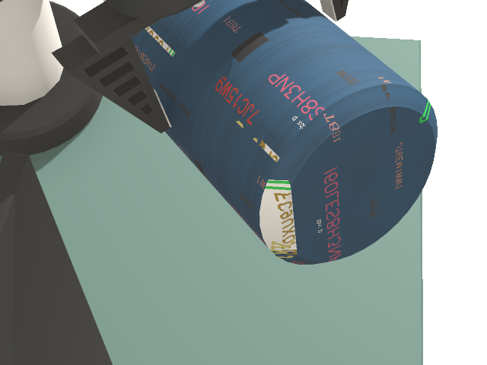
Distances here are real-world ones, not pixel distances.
point-to-point distance the point at 299,343–the point at 20,148 - 0.271 m
Euclidean the point at 291,242–the point at 13,57 - 0.438 m
measured depth of the point at 299,343 - 0.768 m
farther target (the point at 291,242, the point at 85,7) - the point at 85,7
the point at 13,57 camera range - 0.766 m
point-to-point distance the point at 20,289–the point at 404,160 - 0.152 m
